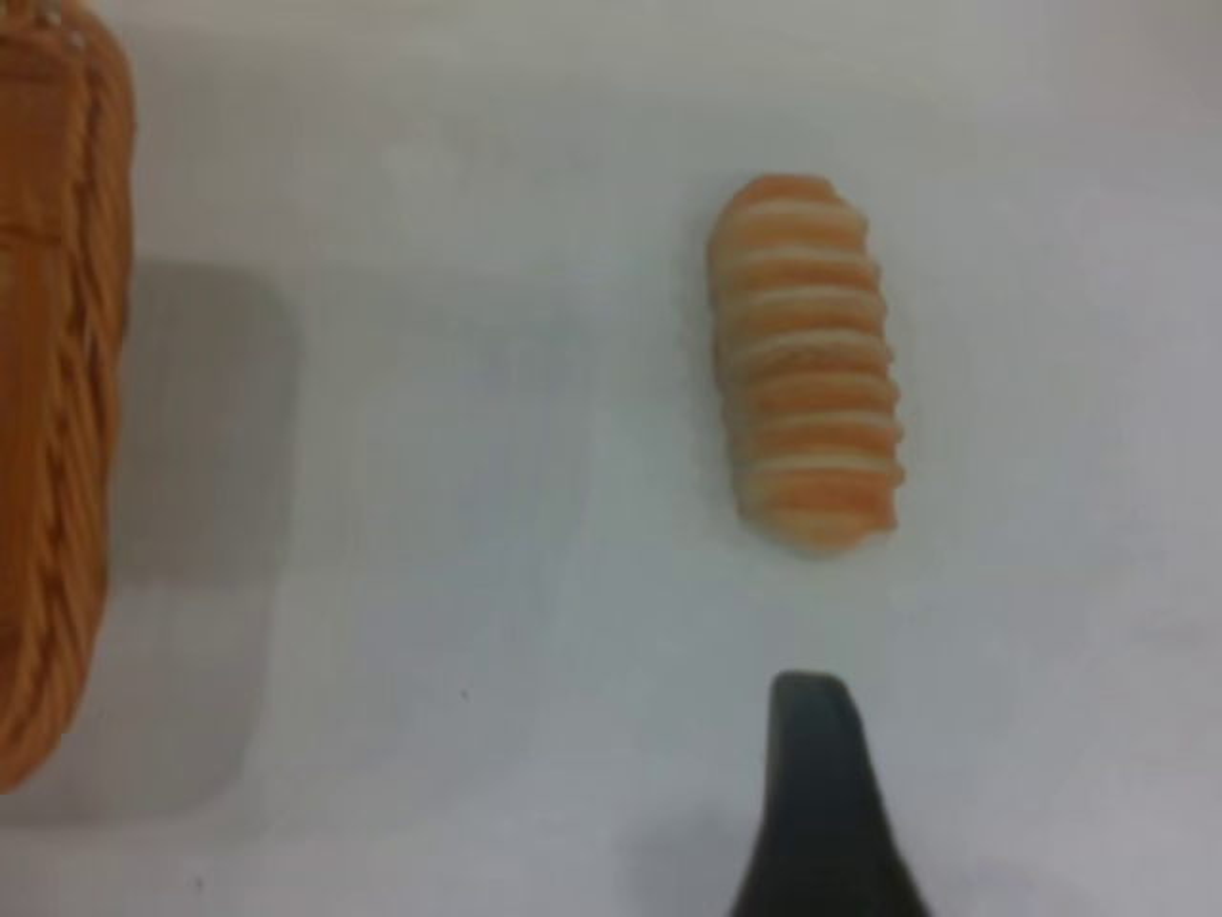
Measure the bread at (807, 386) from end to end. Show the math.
Real span ≈ 14.6 cm
Edges: (775, 175), (832, 551)
Span in the image = √((832 - 775)² + (551 - 175)²) = 380 px
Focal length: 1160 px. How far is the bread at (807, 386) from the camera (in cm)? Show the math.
Distance from the camera = focal length · real span / span in the image = 1160 · 14.6 / 380 = 44.6 cm
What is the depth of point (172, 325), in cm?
44.7
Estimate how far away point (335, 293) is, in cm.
45.5
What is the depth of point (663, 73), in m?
0.497
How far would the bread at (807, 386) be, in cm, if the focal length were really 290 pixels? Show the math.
Distance from the camera = focal length · real span / span in the image = 290 · 14.6 / 380 = 11.1 cm
